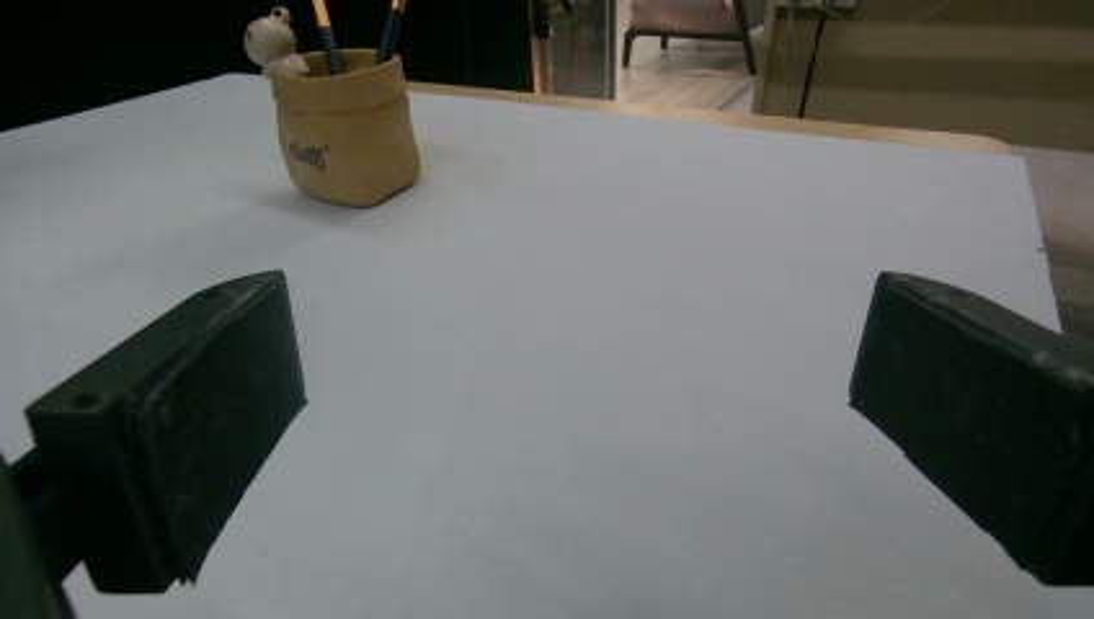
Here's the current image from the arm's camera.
**Edge to edge, how wide is the small tan pouch-shaped holder?**
7.7cm

